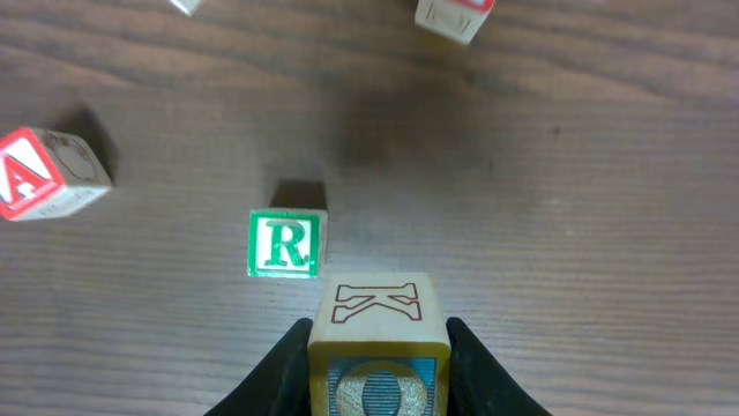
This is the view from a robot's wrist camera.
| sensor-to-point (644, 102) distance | 18.9 cm |
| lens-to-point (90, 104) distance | 18.4 cm |
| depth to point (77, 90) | 18.3 cm |
